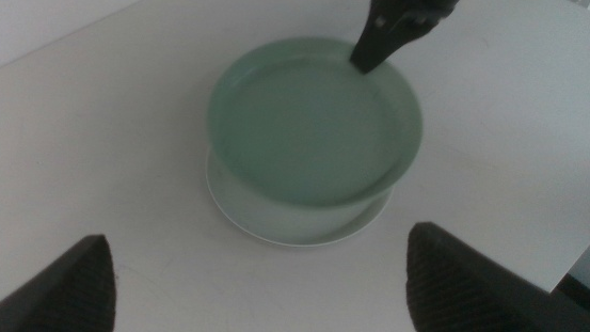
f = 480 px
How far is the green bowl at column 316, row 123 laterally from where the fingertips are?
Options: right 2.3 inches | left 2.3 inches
right 2.3 inches

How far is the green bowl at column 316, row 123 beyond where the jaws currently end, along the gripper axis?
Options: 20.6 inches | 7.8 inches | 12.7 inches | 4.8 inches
12.7 inches

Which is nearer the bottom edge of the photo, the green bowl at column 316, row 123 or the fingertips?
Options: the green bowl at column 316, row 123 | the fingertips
the fingertips

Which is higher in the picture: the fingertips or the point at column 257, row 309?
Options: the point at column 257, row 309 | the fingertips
the fingertips

